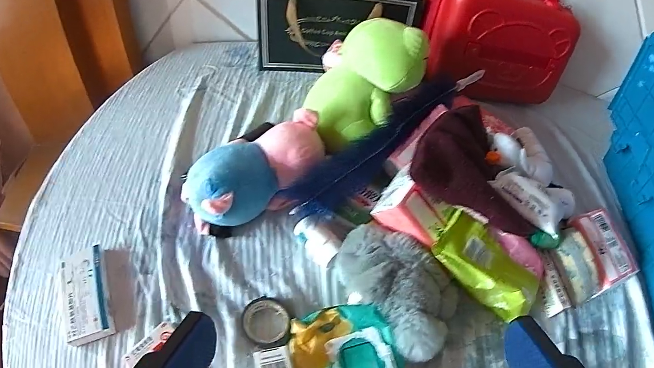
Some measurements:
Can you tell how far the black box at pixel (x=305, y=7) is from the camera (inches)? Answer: roughly 20.1 inches
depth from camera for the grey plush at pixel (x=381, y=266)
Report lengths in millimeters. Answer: roughly 347 millimeters
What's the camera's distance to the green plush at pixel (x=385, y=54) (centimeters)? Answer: roughly 39.9 centimeters
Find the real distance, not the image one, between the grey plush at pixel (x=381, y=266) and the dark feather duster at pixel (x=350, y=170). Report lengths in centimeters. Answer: roughly 13.0 centimeters
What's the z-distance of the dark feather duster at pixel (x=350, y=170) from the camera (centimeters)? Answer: roughly 41.9 centimeters
